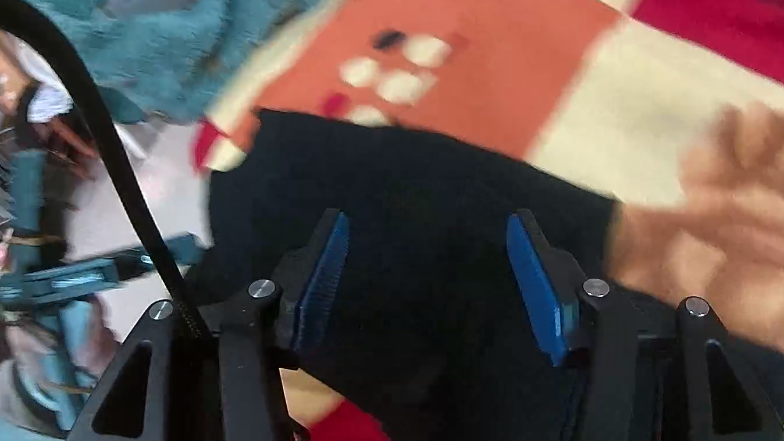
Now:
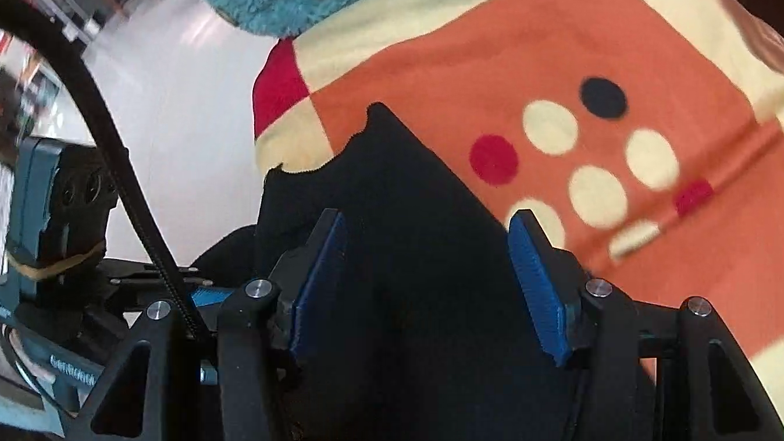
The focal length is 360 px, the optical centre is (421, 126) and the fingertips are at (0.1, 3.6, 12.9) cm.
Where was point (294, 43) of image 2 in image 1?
[205, 113]
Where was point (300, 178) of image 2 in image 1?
[235, 177]
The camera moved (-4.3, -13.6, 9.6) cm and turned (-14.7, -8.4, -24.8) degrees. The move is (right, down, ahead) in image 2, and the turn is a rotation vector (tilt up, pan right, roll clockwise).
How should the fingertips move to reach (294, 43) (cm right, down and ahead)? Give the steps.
In image 1: (205, 113)
Lens distortion: too large to triangulate
Estimated depth ≈ 28.8 cm
Right of the camera ≈ -10.9 cm
Down from the camera ≈ -7.1 cm
Offset = (right, down, depth) − fingertips = (-10.9, -7.1, 28.8) − (0.1, 3.6, 12.9) = (-11.0, -10.7, 15.9) cm
Between the fingers? no
